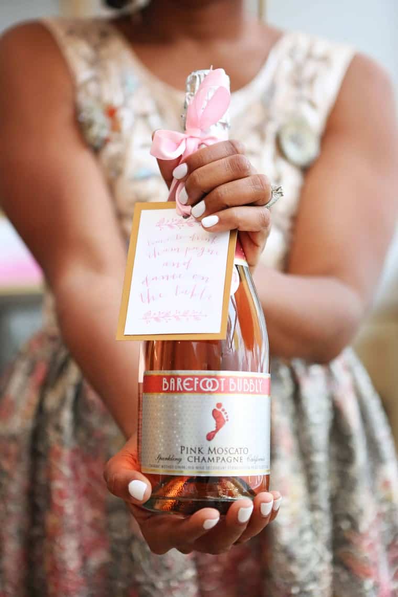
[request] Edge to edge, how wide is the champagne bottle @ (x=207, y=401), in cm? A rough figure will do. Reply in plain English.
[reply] The champagne bottle @ (x=207, y=401) is approximately 9 cm in width.
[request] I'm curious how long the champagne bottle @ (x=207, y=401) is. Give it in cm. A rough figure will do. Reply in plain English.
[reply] End to end, the champagne bottle @ (x=207, y=401) spans about 30 cm.
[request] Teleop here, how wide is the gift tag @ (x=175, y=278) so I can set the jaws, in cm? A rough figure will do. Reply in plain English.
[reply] The width across the gift tag @ (x=175, y=278) works out to 7 cm.
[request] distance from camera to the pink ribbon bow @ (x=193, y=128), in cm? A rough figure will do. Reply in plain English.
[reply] Looking through the camera, the pink ribbon bow @ (x=193, y=128) is about 77 cm away.
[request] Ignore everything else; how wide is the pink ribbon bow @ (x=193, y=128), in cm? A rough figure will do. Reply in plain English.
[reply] The physical width of the pink ribbon bow @ (x=193, y=128) comes out to 5 cm.
